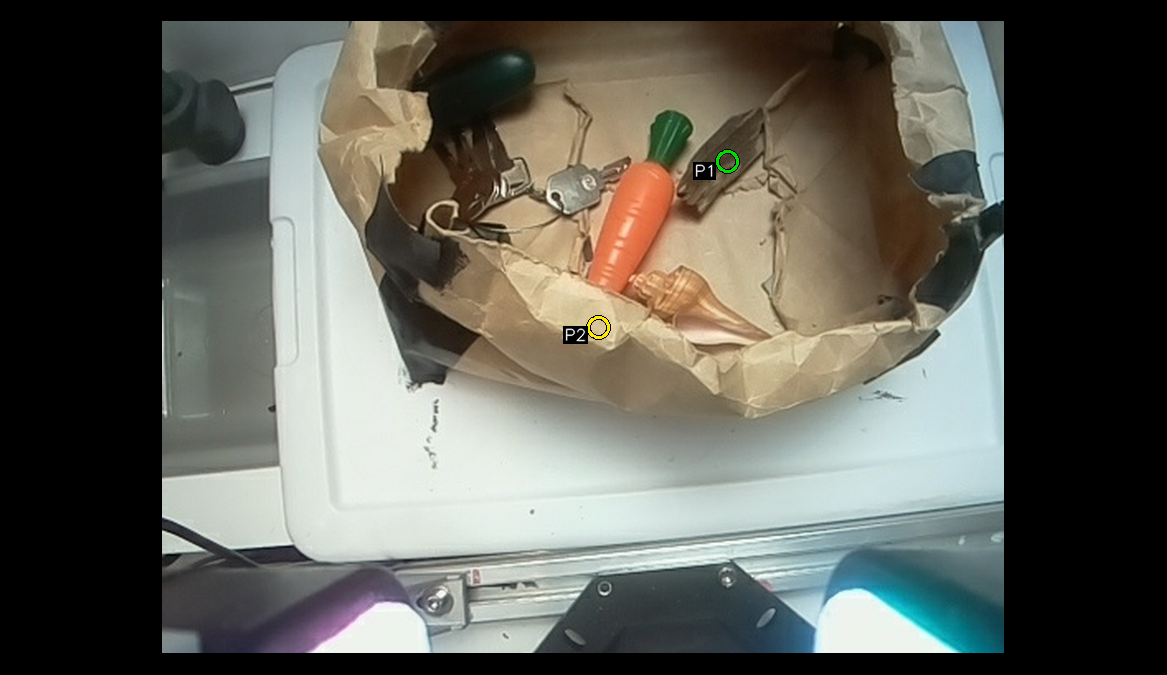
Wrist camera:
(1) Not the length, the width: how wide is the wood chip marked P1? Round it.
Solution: 2 cm
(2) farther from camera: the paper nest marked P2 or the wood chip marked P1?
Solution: The wood chip
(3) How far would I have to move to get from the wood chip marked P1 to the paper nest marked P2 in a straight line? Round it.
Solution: 16 cm
